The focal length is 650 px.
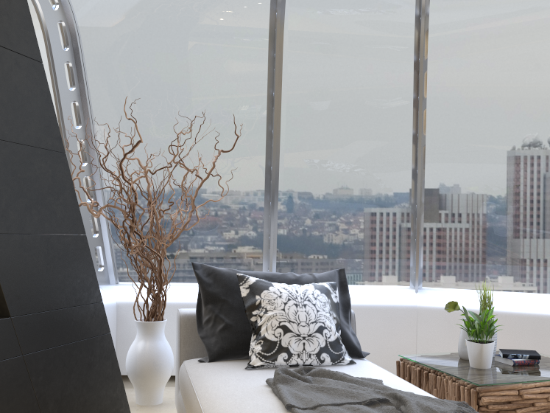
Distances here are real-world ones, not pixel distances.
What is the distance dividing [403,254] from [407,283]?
0.28 m

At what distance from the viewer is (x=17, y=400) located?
10.5 feet

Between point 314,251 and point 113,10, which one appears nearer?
point 113,10

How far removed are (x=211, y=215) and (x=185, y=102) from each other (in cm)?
97

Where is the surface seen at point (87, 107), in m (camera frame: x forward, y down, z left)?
(5.28, -0.79, 1.49)

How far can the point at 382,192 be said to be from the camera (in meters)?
5.53

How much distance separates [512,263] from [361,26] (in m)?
2.27

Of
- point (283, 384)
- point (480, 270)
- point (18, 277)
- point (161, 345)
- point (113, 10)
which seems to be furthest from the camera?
point (480, 270)

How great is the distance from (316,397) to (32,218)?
1.67m

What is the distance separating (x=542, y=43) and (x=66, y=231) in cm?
358

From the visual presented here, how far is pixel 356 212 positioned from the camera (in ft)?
18.3

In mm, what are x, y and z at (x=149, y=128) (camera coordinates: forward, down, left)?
(5351, -629, 1020)

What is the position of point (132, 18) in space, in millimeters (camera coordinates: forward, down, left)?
(5113, -1444, 1100)

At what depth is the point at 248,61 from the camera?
523 cm

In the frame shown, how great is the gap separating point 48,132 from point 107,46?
196 cm

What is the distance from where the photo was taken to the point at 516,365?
3.81 m

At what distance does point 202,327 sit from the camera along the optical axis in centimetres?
391

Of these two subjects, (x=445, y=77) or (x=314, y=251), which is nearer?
(x=445, y=77)

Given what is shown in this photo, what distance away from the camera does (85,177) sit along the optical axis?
17.6ft

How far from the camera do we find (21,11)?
324cm

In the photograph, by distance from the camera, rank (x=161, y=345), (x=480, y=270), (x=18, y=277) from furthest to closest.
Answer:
(x=480, y=270) > (x=161, y=345) > (x=18, y=277)

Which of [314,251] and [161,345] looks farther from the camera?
[314,251]

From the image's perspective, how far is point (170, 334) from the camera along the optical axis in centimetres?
516
